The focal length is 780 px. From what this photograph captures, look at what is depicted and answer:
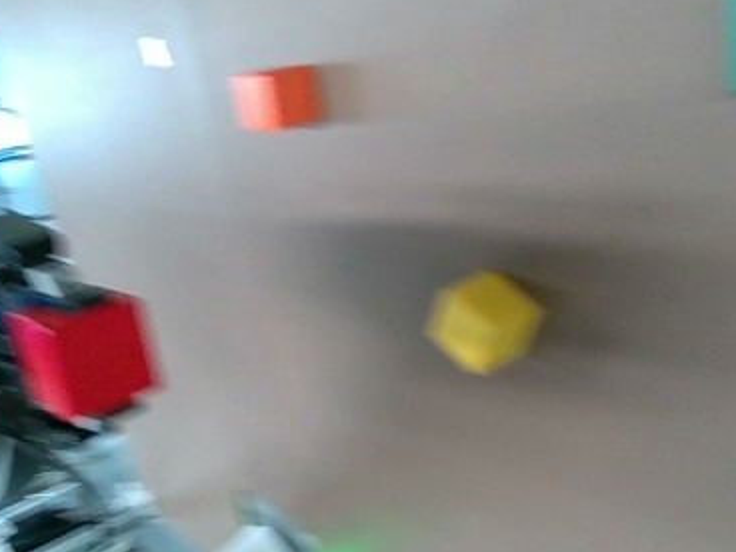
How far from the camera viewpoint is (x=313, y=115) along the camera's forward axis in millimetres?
709

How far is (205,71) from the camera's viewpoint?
0.844 m

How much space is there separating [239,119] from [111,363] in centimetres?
49.4

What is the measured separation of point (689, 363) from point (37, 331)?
0.374 metres

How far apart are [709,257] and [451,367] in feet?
0.877

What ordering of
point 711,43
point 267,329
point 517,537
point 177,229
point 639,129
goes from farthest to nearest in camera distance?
point 177,229 → point 267,329 → point 517,537 → point 639,129 → point 711,43

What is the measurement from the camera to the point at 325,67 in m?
0.677

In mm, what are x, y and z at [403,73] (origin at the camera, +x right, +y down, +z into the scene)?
(26, -154, 604)

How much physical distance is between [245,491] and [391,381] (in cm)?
51.0

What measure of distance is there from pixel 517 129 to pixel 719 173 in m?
0.143

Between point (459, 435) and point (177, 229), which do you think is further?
point (177, 229)

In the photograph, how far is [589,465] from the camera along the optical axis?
570mm

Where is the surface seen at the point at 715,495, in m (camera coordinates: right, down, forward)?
(0.223, 0.141, 0.490)

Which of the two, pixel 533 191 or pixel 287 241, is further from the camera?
pixel 287 241

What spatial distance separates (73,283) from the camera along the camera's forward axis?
1.285ft

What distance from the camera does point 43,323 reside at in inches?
14.01

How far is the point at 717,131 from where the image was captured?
1.387 feet

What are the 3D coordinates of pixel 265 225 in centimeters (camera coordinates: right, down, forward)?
(-11.2, -5.4, 84.6)

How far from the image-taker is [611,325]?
518 millimetres

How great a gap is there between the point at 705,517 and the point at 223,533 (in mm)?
972

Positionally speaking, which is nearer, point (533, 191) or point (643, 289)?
point (643, 289)

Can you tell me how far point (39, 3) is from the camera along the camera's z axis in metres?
1.173

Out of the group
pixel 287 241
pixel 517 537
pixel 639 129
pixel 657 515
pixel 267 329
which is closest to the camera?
pixel 639 129
